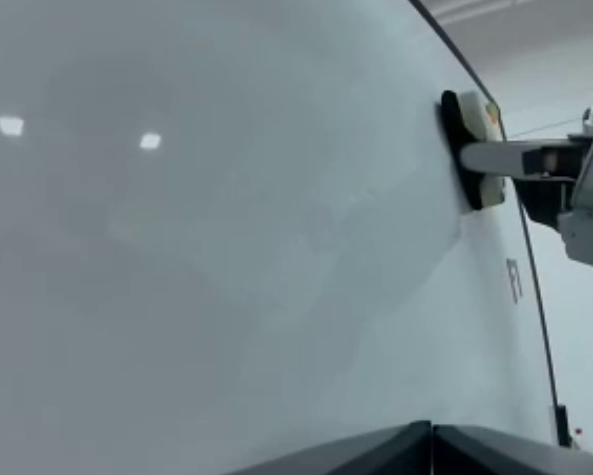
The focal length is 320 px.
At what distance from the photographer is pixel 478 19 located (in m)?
1.465

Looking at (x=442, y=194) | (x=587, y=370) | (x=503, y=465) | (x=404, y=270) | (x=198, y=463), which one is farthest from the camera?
(x=587, y=370)

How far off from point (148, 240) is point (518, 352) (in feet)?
1.230

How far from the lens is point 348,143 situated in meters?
0.170

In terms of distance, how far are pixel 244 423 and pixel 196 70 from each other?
12.4 centimetres

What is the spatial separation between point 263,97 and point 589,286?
1663mm

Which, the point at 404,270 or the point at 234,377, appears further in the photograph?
the point at 404,270

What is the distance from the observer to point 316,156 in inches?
5.98

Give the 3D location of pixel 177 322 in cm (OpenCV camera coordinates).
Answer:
(-3.6, 2.4, 9.7)

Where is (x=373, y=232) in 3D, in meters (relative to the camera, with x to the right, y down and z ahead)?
(0.040, -0.003, 0.167)

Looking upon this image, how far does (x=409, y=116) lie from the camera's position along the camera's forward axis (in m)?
0.226

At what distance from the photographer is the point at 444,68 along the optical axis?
0.322 m

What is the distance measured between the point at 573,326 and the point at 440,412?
5.014 feet

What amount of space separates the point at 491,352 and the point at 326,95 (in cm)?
24.9

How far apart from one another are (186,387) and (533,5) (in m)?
2.545

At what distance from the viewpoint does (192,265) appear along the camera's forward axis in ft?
0.341

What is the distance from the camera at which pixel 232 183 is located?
0.120m

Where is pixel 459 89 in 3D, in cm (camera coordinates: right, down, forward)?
(18.9, -19.4, 34.5)

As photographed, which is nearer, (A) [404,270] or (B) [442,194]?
(A) [404,270]

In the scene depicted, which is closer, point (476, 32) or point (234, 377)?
point (234, 377)

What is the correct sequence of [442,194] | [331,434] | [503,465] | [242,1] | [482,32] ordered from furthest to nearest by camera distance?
[482,32], [442,194], [242,1], [331,434], [503,465]

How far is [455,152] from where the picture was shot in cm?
27.0

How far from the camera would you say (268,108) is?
138mm
